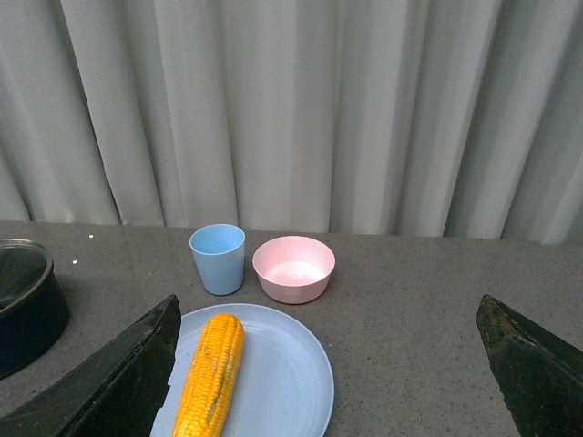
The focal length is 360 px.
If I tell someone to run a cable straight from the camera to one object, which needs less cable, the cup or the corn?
The corn
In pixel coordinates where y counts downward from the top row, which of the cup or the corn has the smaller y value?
The cup
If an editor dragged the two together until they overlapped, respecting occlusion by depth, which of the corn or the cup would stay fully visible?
The corn
